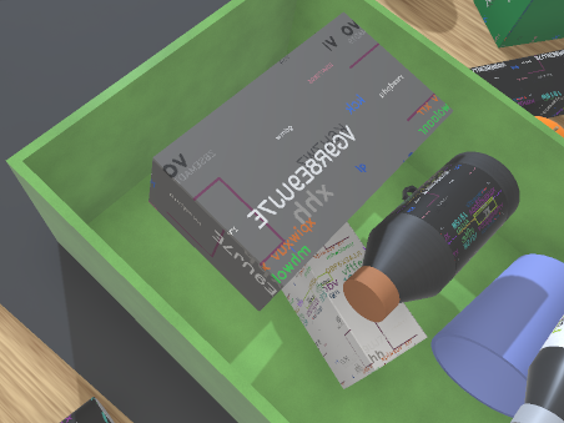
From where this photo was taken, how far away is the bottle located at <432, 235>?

~311 mm

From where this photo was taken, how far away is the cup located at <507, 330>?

~348 mm

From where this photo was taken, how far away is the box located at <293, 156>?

~311 mm

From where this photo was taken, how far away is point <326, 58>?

~345 mm

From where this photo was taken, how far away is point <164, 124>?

~410 mm

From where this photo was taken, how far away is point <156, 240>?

~423 mm

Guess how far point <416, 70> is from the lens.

~406 mm

